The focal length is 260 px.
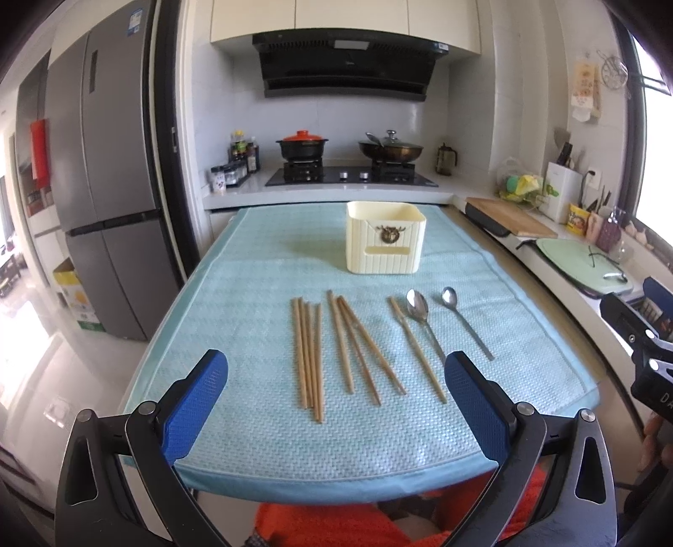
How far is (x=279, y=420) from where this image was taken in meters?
0.280

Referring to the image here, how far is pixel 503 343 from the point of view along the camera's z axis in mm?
374

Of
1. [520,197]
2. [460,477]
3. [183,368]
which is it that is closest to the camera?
[460,477]

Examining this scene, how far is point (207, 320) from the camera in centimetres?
43.1

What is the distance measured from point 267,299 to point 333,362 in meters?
0.195

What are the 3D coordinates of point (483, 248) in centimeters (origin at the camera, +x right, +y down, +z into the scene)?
(44.1, -8.8, 67.5)

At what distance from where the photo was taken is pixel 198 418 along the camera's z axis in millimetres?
78

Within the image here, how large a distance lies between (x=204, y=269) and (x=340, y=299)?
1.124 ft

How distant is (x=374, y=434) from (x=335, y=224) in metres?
0.636

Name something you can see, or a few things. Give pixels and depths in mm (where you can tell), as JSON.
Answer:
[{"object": "red-lidded pot", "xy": [302, 145], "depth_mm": 1044}, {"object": "light blue mat", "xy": [253, 261], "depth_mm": 606}, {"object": "cream utensil holder", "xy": [386, 237], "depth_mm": 506}, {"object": "wok", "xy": [390, 147], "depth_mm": 1011}, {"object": "grey fridge", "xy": [105, 202]}]

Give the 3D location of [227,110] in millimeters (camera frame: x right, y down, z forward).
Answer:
(-562, -881, 1075)

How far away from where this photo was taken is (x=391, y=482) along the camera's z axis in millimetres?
218

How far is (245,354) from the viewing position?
0.369m

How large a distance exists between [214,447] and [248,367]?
13.3cm

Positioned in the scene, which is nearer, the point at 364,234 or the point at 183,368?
the point at 183,368

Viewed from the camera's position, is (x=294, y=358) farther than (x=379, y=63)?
No

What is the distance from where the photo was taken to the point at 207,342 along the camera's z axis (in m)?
0.386

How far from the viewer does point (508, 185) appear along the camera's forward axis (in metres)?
0.906
